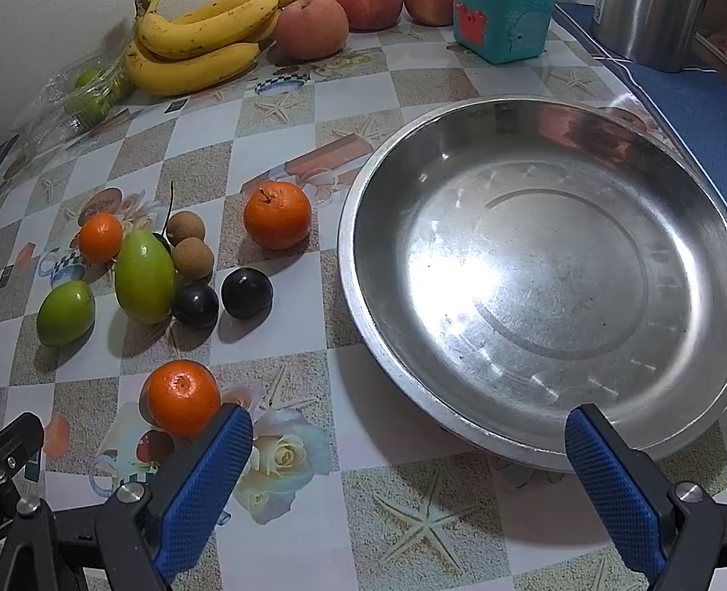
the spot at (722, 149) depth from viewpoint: 23.9 cm
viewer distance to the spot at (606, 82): 29.1 cm
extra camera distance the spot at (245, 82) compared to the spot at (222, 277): 11.2 cm
